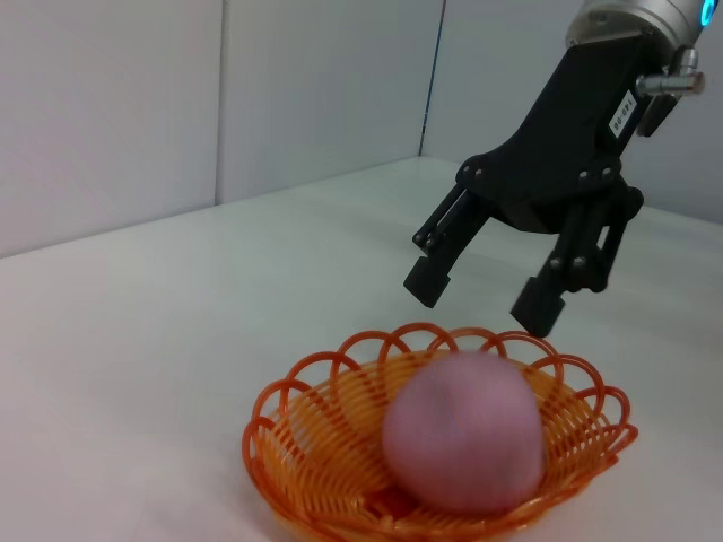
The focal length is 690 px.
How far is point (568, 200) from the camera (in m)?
0.286
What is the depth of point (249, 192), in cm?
62.0
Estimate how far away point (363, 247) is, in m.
0.541
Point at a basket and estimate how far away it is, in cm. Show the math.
Position in the image: (312, 445)
Edges: (245, 432), (636, 432)
Apparent size = 636 - 245 = 391 px
True size ~ 14.8 cm
Distance from the camera = focal length * true size / apparent size = 690 * 14.8 / 391 = 26.1 cm
